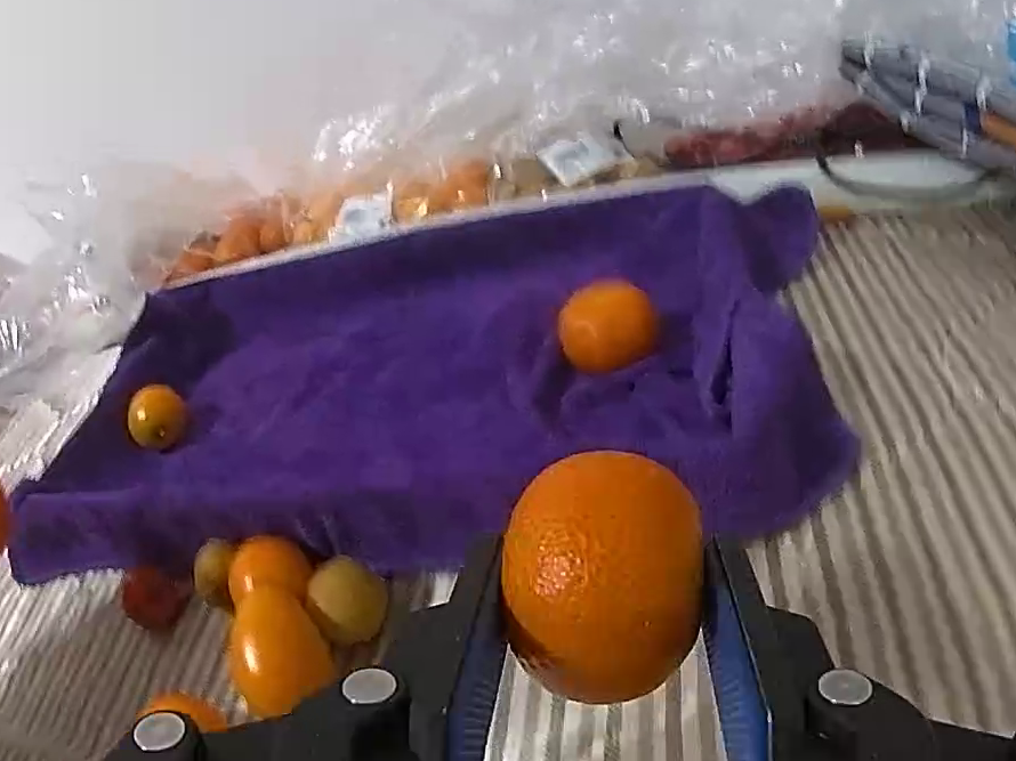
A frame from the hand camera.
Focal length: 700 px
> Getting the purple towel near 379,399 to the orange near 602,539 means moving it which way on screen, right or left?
right
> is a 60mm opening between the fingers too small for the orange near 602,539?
no
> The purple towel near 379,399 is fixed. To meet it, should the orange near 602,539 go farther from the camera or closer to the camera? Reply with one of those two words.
farther
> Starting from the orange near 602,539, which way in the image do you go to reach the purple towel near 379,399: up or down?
up
